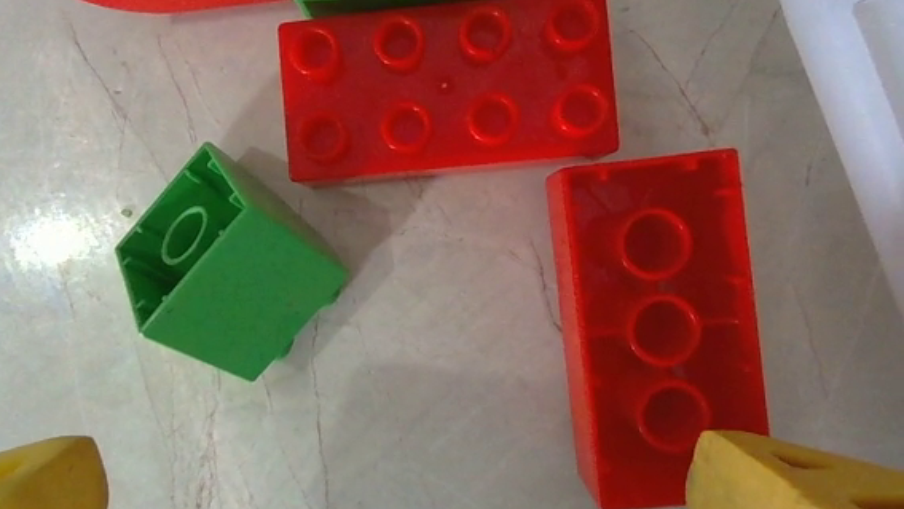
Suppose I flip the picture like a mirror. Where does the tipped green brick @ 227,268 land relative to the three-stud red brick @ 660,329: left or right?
Right.
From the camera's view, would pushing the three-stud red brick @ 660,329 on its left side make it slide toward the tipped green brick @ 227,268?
No.
